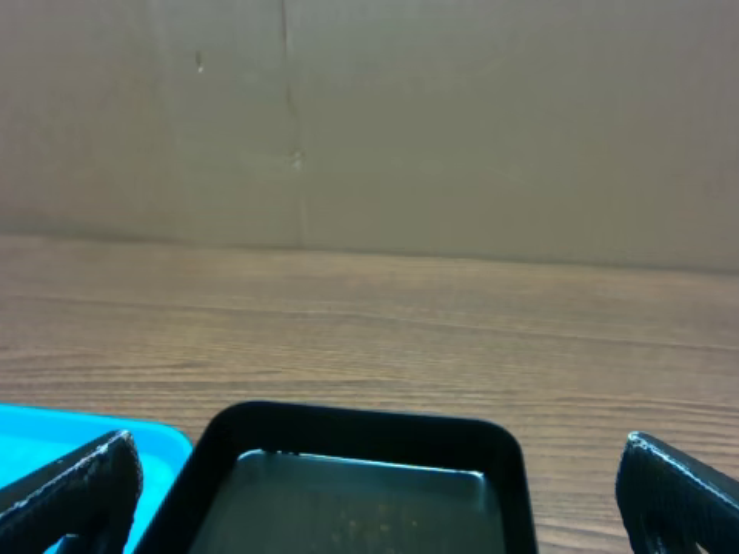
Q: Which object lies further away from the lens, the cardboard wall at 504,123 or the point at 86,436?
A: the cardboard wall at 504,123
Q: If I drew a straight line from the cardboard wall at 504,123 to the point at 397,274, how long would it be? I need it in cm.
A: approximately 20.4 centimeters
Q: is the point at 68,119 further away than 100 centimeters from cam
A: no
